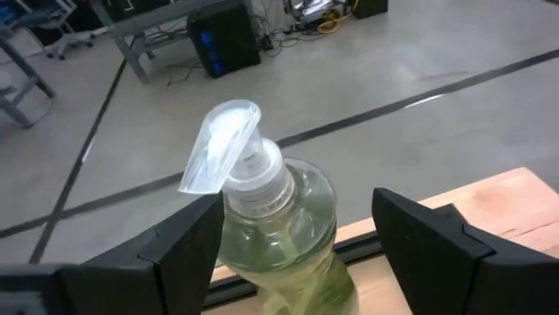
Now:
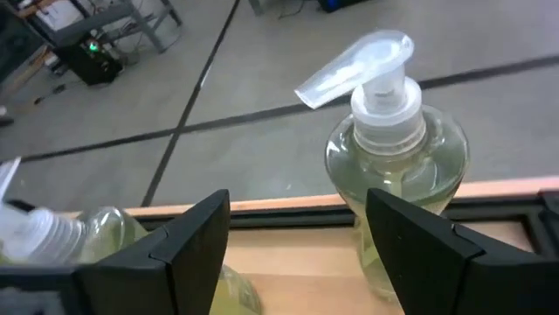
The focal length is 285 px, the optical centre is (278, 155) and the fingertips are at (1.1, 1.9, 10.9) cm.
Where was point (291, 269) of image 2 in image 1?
out of view
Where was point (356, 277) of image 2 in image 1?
out of view
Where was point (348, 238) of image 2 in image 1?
[249, 311]
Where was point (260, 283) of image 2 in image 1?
out of view
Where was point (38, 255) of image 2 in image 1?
out of view
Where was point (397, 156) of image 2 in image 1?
[274, 214]
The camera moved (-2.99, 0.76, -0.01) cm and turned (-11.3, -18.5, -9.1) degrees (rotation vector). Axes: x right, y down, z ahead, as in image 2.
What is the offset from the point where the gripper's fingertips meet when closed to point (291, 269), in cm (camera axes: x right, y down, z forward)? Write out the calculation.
Match in image 1: out of view, so can't triangulate
Depth ≈ 30.7 cm
Right of the camera = (x − centre x) × depth ÷ focal length = (291 − 278) × 30.7 ÷ 285 = 1.4 cm
Down from the camera = (y − centre y) × depth ÷ focal length = (269 − 155) × 30.7 ÷ 285 = 12.3 cm
From the fingertips = (right, down, depth) − fingertips = (1.4, 12.3, 30.7) − (1.1, 1.9, 10.9) = (0.3, 10.4, 19.8) cm
Would the fingertips close on that exact spot? no
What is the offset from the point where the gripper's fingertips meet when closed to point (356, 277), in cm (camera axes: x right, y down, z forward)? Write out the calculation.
Match in image 1: out of view, so can't triangulate
Depth ≈ 27.9 cm
Right of the camera ≈ 7.8 cm
Down from the camera ≈ 12.1 cm
From the fingertips = (right, down, depth) − fingertips = (7.8, 12.1, 27.9) − (1.1, 1.9, 10.9) = (6.7, 10.2, 17.0) cm
Would the fingertips close on that exact spot? no
